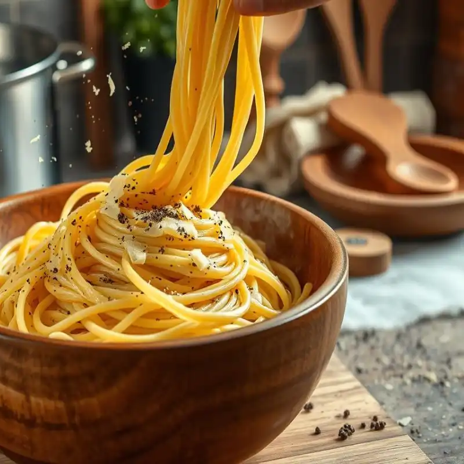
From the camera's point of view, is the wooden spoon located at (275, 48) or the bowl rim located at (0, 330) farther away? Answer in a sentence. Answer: That would be the wooden spoon.
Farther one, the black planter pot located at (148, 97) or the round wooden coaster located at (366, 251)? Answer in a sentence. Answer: The black planter pot is further away.
